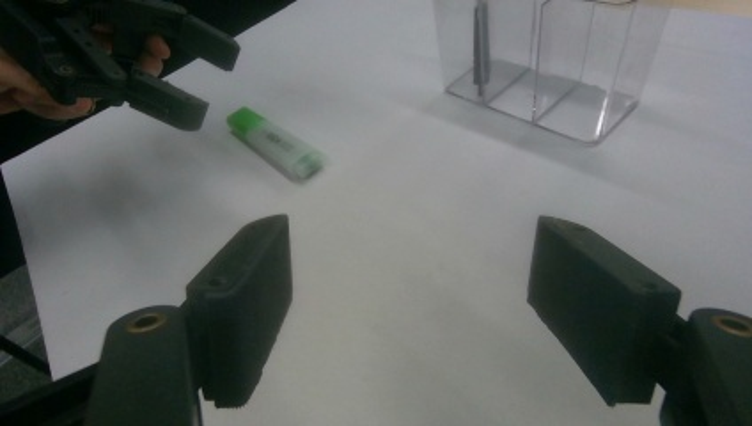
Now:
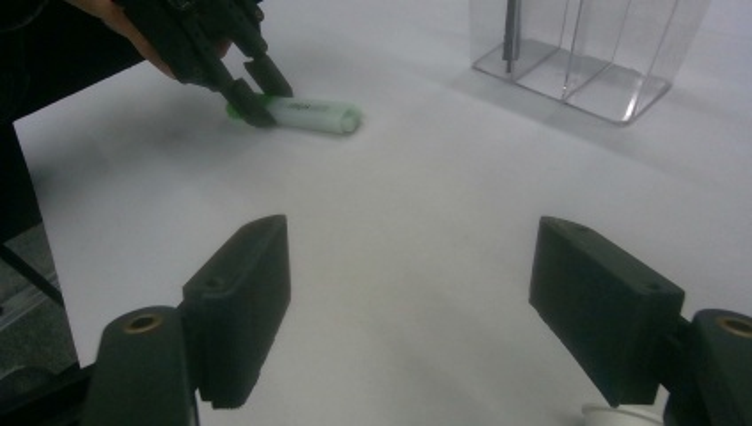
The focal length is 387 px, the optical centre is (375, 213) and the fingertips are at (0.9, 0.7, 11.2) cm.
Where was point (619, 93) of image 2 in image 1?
[589, 112]
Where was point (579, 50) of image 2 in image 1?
[544, 69]
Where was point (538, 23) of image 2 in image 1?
[507, 44]
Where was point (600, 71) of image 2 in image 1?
[569, 91]
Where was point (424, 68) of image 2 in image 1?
[398, 94]
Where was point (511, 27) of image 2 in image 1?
[479, 51]
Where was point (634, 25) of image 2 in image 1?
[597, 42]
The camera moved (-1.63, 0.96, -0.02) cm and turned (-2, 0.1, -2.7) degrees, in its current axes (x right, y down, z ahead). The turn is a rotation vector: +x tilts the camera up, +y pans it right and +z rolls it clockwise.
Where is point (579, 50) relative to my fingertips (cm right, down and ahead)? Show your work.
In image 1: (544, 69)
Lens distortion: small
With the camera's turn undone = (544, 69) rotated by (2, -0.1, 2.7) degrees = (552, 62)
Shift in x = 552 - 579 = -27 px
Pixels from centre = 552 - 375 = 177 px
Depth = (focal length × move right - pixels from centre × move ahead) / shift = (387 × (-1.63) - 177 × (-0.02)) / (-27) = (-630.81 - (-3.54)) / (-27) = -627.27 / (-27) = 23.2 cm
Right of the camera = (x - centre x) × depth / focal length = (579 - 375) × 23.2 / 387 = 12.2 cm
Down from the camera = (y - centre y) × depth / focal length = (50 - 213) × 23.2 / 387 = -9.8 cm
From the fingertips = (right, down, depth) - fingertips = (12.2, -9.8, 23.2) - (0.9, 0.7, 11.2) = (11.3, -10.5, 12.0) cm
Would the fingertips close on that exact spot? no
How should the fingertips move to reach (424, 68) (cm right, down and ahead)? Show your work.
In image 1: (398, 94)
Lens distortion: small
With the camera's turn undone = (398, 94) rotated by (2, -0.1, 2.7) degrees = (404, 80)
Shift in x = 404 - 424 = -20 px
Pixels from centre = 404 - 375 = 29 px
Depth = (focal length × move right - pixels from centre × move ahead) / shift = (387 × (-1.63) - 29 × (-0.02)) / (-20) = (-630.81 - (-0.58)) / (-20) = -630.23 / (-20) = 31.5 cm
Right of the camera = (x - centre x) × depth / focal length = (424 - 375) × 31.5 / 387 = 4.0 cm
Down from the camera = (y - centre y) × depth / focal length = (68 - 213) × 31.5 / 387 = -11.8 cm
From the fingertips = (right, down, depth) - fingertips = (4.0, -11.8, 31.5) - (0.9, 0.7, 11.2) = (3.1, -12.5, 20.3) cm
Would the fingertips close on that exact spot? no
